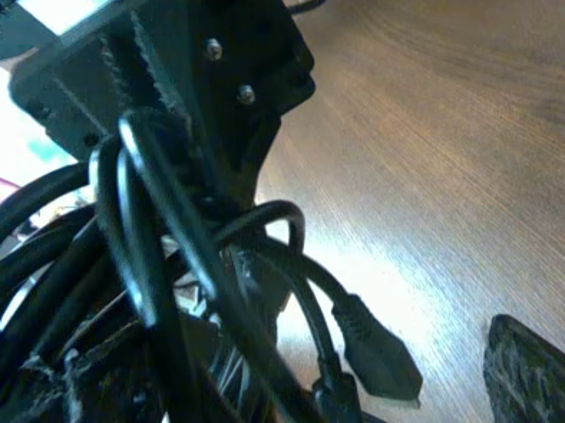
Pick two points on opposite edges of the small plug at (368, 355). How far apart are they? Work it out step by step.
Real size: about 1.8 cm
Endpoints: (352, 365), (398, 337)
Apparent size = sqrt((398 - 352)^2 + (365 - 337)^2) = 54 px
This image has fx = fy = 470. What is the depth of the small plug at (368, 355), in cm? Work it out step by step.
Depth = focal length * real size / apparent size = 470 * 1.8 / 54 = 15.7 cm
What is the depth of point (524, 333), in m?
0.081
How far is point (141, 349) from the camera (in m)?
0.079
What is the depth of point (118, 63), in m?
0.146
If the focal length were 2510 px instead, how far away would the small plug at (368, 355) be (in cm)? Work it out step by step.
Depth = focal length * real size / apparent size = 2510 * 1.8 / 54 = 83.7 cm
